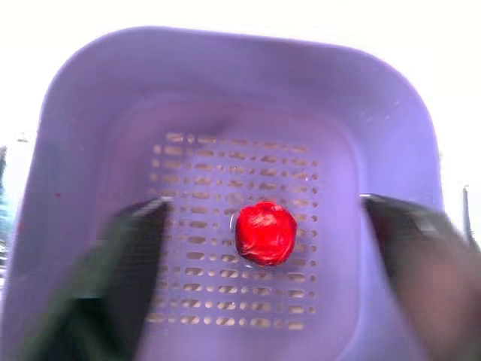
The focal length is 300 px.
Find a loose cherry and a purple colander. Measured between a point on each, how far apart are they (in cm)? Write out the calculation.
Loose cherry: pixel (264, 234), depth ≈ 14.3 cm
Purple colander: pixel (225, 89), depth ≈ 15.3 cm
Gap across the image ≈ 7.6 cm
Depth gap = 15.3 - 14.3 = 1.0 cm
Total distance = sqrt(gap across the image^2 + depth gap^2) = sqrt(7.6^2 + 1.0^2) = 7.7 cm
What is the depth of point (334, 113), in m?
0.164
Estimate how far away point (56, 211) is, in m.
0.113
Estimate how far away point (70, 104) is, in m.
0.115
